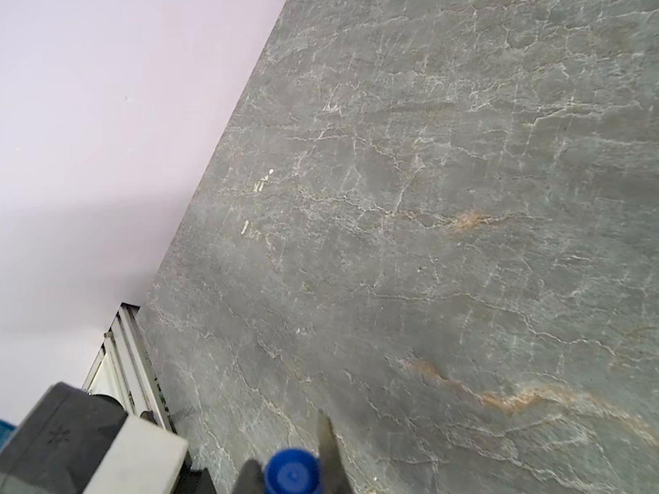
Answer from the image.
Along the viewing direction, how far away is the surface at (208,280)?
51.6 cm

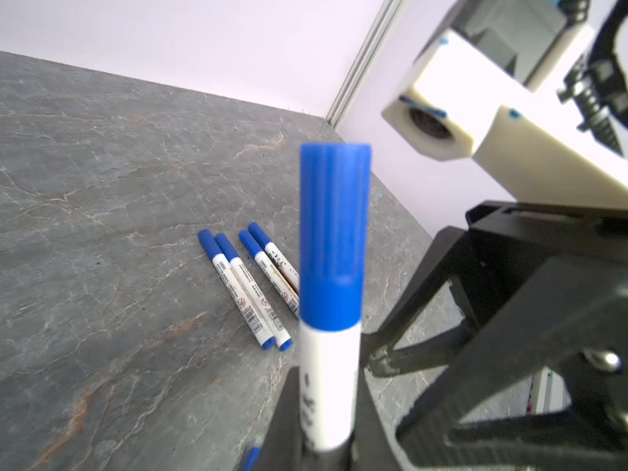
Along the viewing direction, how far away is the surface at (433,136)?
8.5 cm

